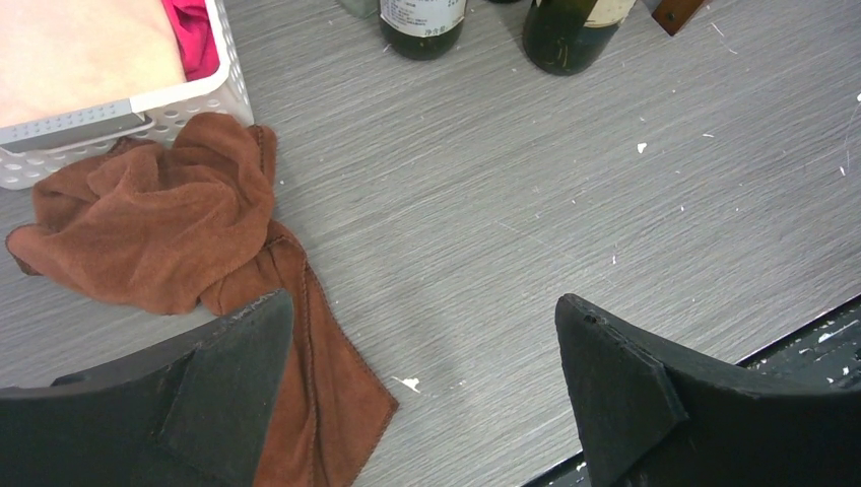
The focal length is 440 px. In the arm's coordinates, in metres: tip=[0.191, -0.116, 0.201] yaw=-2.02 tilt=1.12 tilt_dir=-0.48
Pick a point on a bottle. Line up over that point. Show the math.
Bottle: pixel (419, 22)
Where the gripper would land: (411, 332)
Gap right in the picture: about 0.003 m
Gap up in the picture: about 0.229 m
Picture right, in the arm's axes = (cos(yaw), sin(yaw)) = (cos(-2.02), sin(-2.02)) = (-0.434, -0.901)
Picture up, in the arm's axes = (-sin(yaw), cos(yaw)) = (0.901, -0.434)
Move = gap right * picture right + gap up * picture up = 0.003 * (-0.434, -0.901) + 0.229 * (0.901, -0.434) = (0.205, -0.102) m
Goal = tip + move = (0.191, -0.116) + (0.205, -0.102) = (0.396, -0.218) m
Distance to move = sqrt(0.205^2 + (-0.102)^2) = 0.229 m
Lined up before moving (within 0.02 m)? 0.229 >= 0.02, so no
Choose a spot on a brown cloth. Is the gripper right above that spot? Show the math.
Brown cloth: pixel (153, 235)
Where the gripper would land: (411, 332)
Gap right in the picture: about -0.170 m
Gap up in the picture: about 0.057 m
Picture right, in the arm's axes = (cos(yaw), sin(yaw)) = (cos(-2.02), sin(-2.02)) = (-0.434, -0.901)
Picture up, in the arm's axes = (-sin(yaw), cos(yaw)) = (0.901, -0.434)
Move = gap right * picture right + gap up * picture up = -0.170 * (-0.434, -0.901) + 0.057 * (0.901, -0.434) = (0.125, 0.128) m
Goal = tip + move = (0.191, -0.116) + (0.125, 0.128) = (0.316, 0.012) m
Distance to move = sqrt(0.125^2 + 0.128^2) = 0.179 m
Lined up (within 0.02 m)? 0.179 >= 0.02, so no
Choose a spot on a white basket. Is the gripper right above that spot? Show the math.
White basket: pixel (159, 111)
Where the gripper would land: (411, 332)
Gap right in the picture: about -0.170 m
Gap up in the picture: about 0.138 m
Picture right, in the arm's axes = (cos(yaw), sin(yaw)) = (cos(-2.02), sin(-2.02)) = (-0.434, -0.901)
Picture up, in the arm's axes = (-sin(yaw), cos(yaw)) = (0.901, -0.434)
Move = gap right * picture right + gap up * picture up = -0.170 * (-0.434, -0.901) + 0.138 * (0.901, -0.434) = (0.198, 0.093) m
Goal = tip + move = (0.191, -0.116) + (0.198, 0.093) = (0.389, -0.023) m
Distance to move = sqrt(0.198^2 + 0.093^2) = 0.219 m
Lined up (within 0.02 m)? 0.219 >= 0.02, so no
